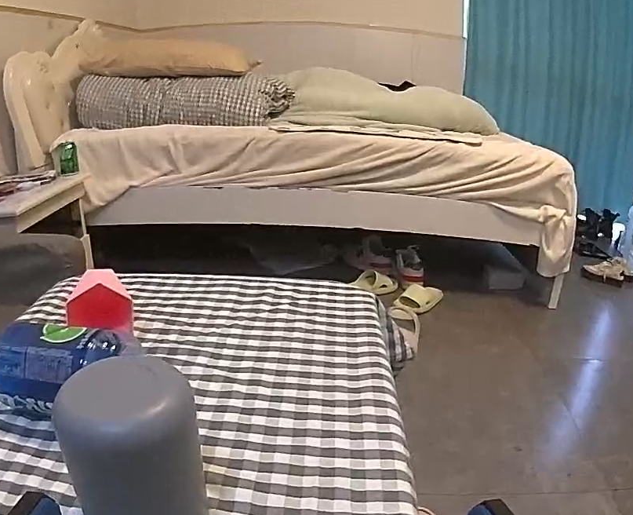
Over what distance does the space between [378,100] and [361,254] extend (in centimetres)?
73.2

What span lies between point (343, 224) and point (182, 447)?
153.5cm

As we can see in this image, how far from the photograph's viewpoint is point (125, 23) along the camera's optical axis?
2.665m

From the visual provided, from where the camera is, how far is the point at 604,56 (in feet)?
9.489

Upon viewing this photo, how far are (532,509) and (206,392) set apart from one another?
853 millimetres

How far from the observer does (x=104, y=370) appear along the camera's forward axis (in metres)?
0.210

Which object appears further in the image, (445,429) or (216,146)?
(216,146)

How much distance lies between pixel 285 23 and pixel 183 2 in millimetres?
691

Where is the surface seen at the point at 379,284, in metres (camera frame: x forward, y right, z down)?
(1.804, 0.234, 0.097)

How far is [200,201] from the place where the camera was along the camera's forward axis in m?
1.679

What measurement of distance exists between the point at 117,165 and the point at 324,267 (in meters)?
0.923

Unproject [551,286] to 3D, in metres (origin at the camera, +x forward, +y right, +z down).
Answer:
(1.787, 0.943, 0.078)

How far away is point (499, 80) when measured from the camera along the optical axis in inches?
118.40

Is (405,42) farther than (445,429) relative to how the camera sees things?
Yes

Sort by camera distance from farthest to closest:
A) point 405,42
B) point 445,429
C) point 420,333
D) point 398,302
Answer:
point 405,42 > point 398,302 > point 420,333 > point 445,429

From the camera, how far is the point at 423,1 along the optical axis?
2.869 meters

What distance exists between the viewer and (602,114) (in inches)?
119.23

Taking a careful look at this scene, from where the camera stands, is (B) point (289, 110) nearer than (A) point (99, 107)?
No

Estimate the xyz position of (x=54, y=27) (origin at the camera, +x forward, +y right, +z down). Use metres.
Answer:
(1.841, -1.149, -1.146)

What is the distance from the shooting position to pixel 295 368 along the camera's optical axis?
0.404 m

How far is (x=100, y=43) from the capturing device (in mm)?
2149

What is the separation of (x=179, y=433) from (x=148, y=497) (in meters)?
0.034

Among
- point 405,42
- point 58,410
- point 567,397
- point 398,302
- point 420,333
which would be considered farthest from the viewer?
point 405,42
